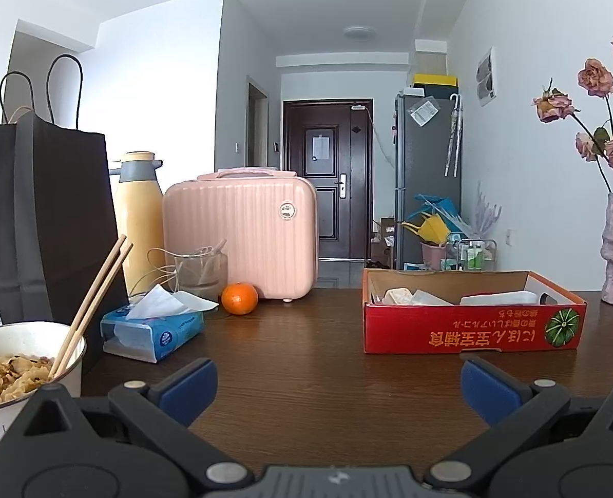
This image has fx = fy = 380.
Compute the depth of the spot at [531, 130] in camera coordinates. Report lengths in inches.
62.9 in.
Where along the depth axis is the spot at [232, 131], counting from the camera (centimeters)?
333.4 cm.
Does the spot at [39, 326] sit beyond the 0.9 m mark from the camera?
No.
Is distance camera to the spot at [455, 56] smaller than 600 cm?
Yes.
